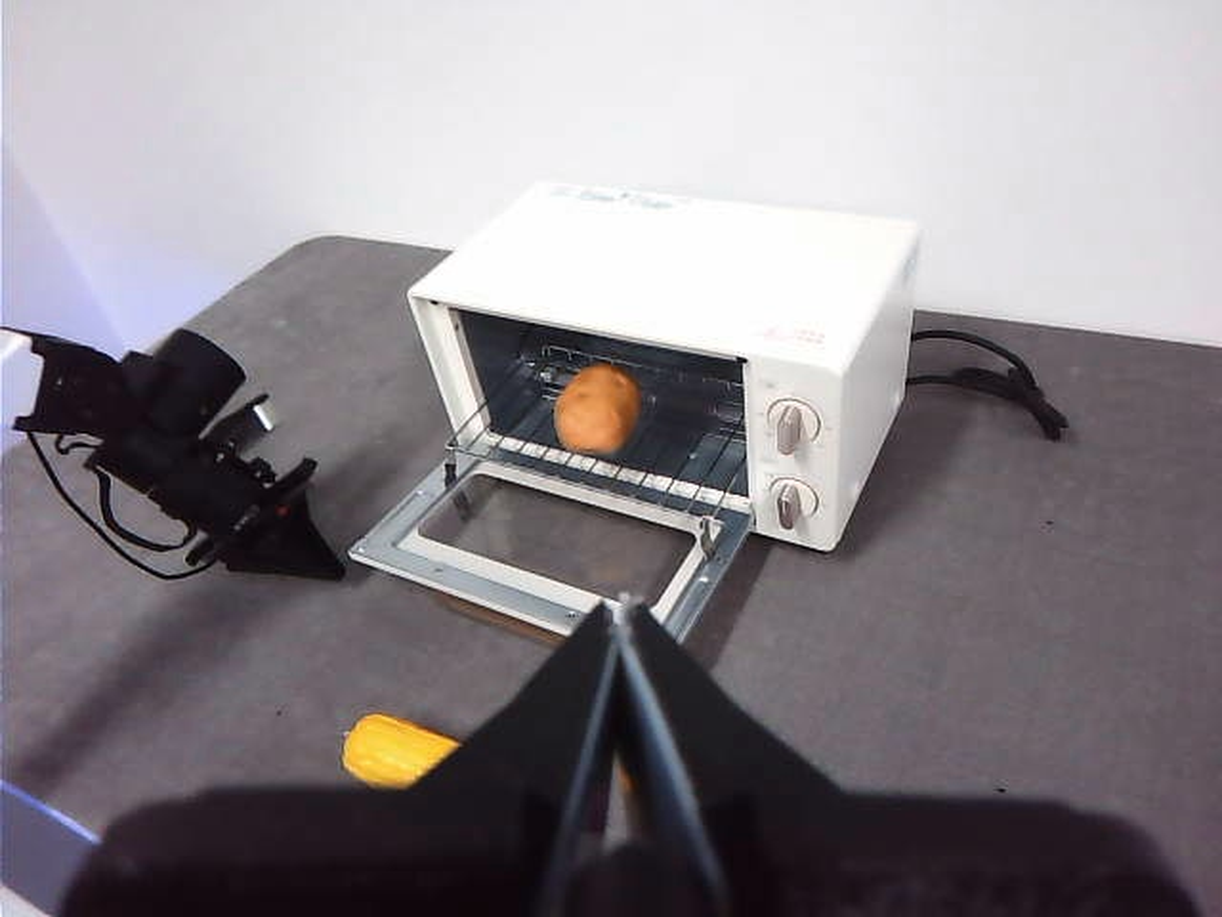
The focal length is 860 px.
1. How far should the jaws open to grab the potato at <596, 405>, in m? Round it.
0.07m
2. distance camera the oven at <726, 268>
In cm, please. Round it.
66cm
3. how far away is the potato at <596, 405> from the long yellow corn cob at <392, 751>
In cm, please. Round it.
29cm
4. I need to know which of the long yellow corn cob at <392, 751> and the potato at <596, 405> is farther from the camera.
the potato
